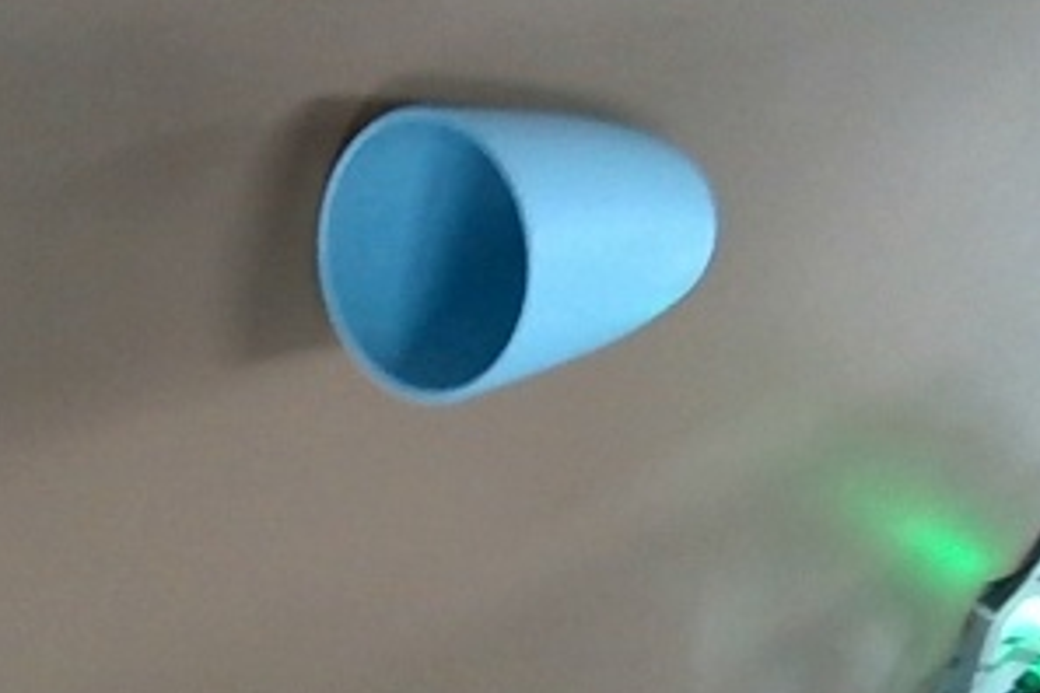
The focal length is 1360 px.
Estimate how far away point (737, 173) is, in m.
0.495
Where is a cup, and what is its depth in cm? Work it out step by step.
Position in the image: (491, 243)
Opposite edges: (320, 255), (709, 255)
Span in the image = 709 - 320 = 389 px
Real span ~ 11.5 cm
Distance from the camera = focal length * real span / span in the image = 1360 * 11.5 / 389 = 40.2 cm
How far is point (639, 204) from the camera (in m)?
0.369
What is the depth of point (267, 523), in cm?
42.8
